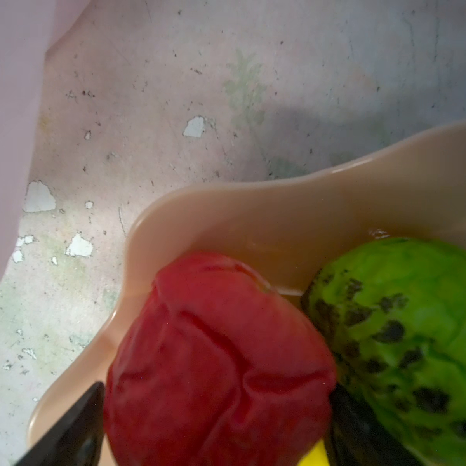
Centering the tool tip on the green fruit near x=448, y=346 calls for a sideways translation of 2.6 inches right.
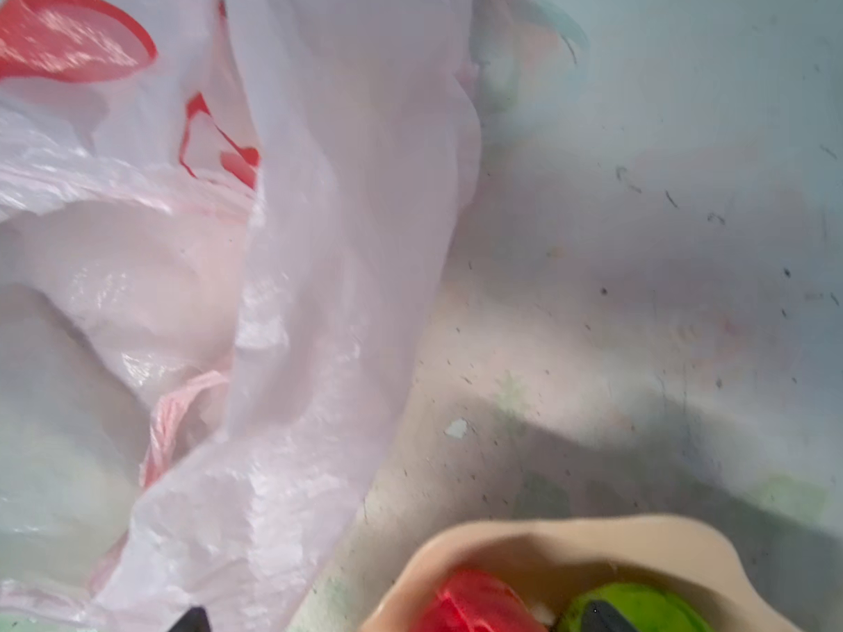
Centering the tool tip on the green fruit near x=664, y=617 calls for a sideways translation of 4.4 inches right.
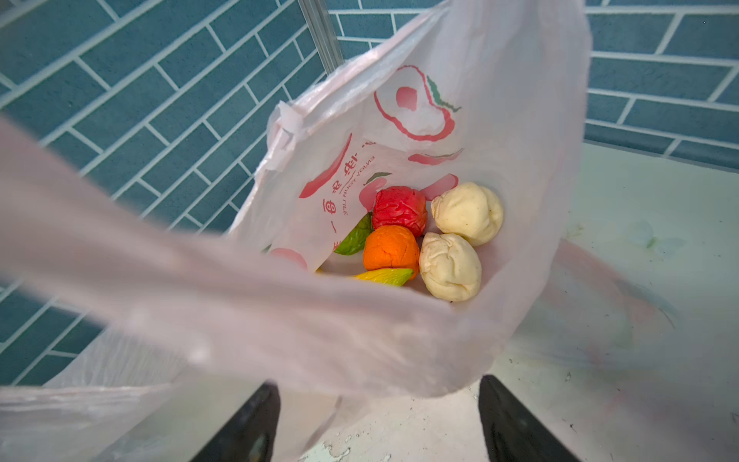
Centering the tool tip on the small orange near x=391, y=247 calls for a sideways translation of 0.8 inches right.
